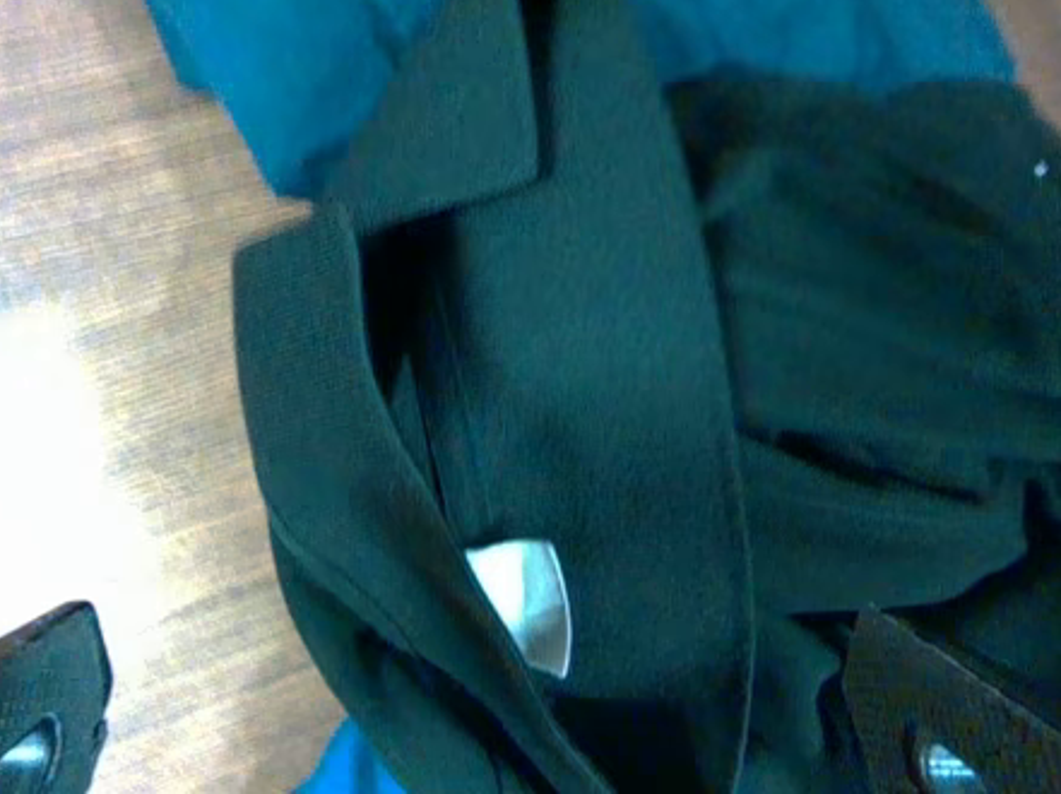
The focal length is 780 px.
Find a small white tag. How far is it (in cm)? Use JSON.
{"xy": [516, 566], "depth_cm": 16.6}
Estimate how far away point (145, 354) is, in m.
0.230
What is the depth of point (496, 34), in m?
0.153
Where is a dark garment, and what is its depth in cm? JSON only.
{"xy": [713, 333], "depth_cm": 15.9}
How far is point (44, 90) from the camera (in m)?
0.227
